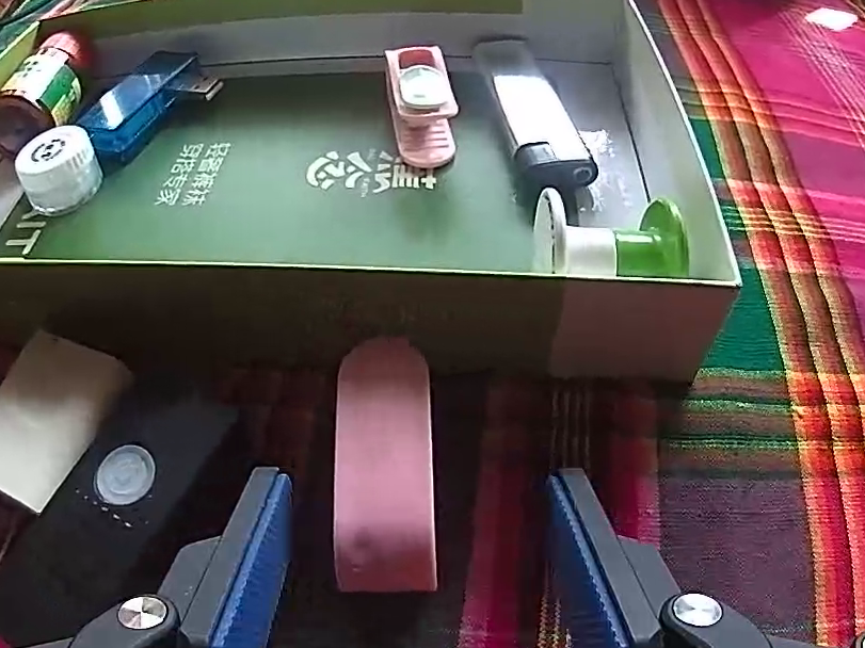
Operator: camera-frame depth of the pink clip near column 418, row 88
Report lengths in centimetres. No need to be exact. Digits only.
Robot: 18
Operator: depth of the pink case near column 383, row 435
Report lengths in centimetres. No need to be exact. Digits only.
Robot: 12
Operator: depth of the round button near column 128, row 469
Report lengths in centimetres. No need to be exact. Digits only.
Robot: 11
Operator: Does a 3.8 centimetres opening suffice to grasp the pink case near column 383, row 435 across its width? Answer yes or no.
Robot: Yes.
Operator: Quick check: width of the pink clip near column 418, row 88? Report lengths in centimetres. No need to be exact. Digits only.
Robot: 2
